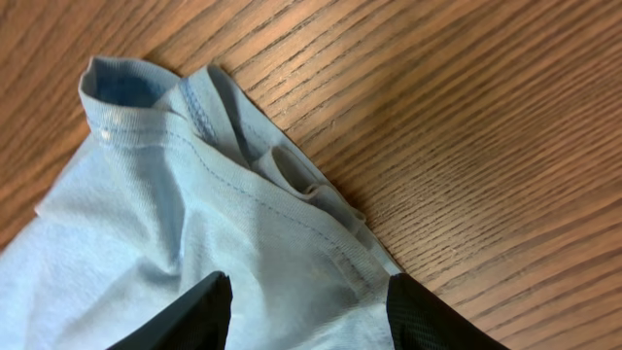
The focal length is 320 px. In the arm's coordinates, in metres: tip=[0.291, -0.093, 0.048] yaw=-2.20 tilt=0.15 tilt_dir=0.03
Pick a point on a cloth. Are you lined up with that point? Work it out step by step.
Cloth: pixel (189, 195)
Spot straight below the gripper: (317, 225)
Gap right in the image: about -0.058 m
Gap up in the image: about 0.010 m
Image right, in the arm's axes = (cos(yaw), sin(yaw)) = (cos(-2.20), sin(-2.20)) = (-0.589, -0.808)
Image up, in the arm's axes = (-sin(yaw), cos(yaw)) = (0.808, -0.589)
Move = gap right * image right + gap up * image up = -0.058 * (-0.589, -0.808) + 0.010 * (0.808, -0.589) = (0.042, 0.041) m
Target = tip + move = (0.291, -0.093) + (0.042, 0.041) = (0.333, -0.052) m
Length of the move = sqrt(0.042^2 + 0.041^2) = 0.059 m
Lined up (within 0.02 m)? 0.059 >= 0.02, so no
